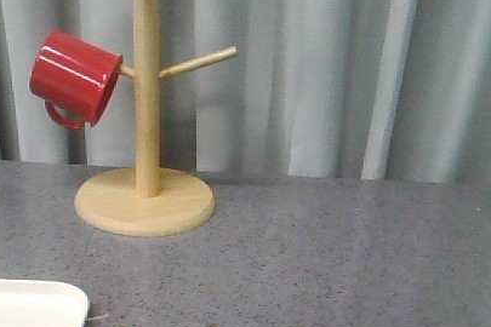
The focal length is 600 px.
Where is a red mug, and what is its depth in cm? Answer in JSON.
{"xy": [75, 74], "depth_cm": 54.0}
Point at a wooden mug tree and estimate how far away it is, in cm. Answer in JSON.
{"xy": [148, 199], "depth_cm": 62.2}
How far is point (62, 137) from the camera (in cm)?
72.7
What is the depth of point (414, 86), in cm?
69.4
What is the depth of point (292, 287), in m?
0.52
